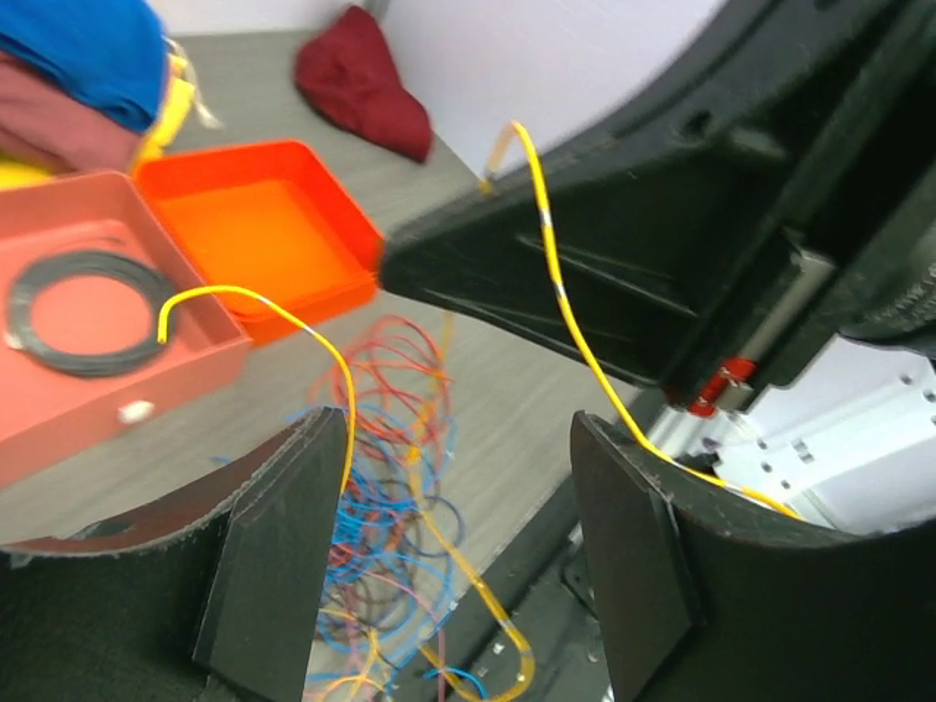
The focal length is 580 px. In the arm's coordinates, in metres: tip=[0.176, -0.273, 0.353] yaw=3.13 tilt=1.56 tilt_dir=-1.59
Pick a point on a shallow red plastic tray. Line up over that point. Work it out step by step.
Shallow red plastic tray: at (56, 416)
Where the gripper would land: (241, 663)
Offset right in the image ≈ -0.150 m
Offset up in the image ≈ 0.115 m
Image right, in the arm's axes = (cos(yaw), sin(yaw)) = (cos(3.13), sin(3.13)) = (-1.000, 0.012)
Image up, in the arm's axes = (-sin(yaw), cos(yaw)) = (-0.012, -1.000)
Move = offset right · image right + offset up · image up = -0.150 · (-1.000, 0.012) + 0.115 · (-0.012, -1.000) = (0.149, -0.117) m
Goal = tip + move = (0.176, -0.273) + (0.149, -0.117) = (0.325, -0.390) m
Distance to move = √(0.149² + (-0.117)²) = 0.189 m
Lined up to begin with (within 0.02 m)? 0.189 ≥ 0.02, so no
